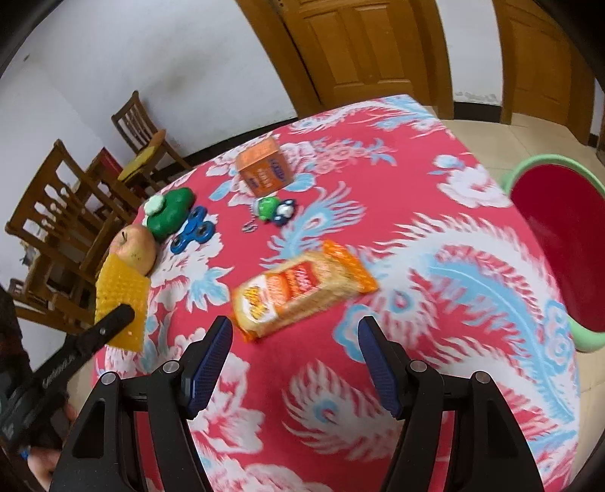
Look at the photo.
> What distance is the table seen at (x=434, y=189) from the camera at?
Approximately 17.1cm
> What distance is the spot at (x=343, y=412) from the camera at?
Approximately 11.7cm
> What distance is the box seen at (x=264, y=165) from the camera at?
Approximately 22.2cm
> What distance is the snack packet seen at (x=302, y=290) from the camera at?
Approximately 14.9cm
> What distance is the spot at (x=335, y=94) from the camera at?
Approximately 130.7cm
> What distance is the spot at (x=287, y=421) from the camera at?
Approximately 12.6cm
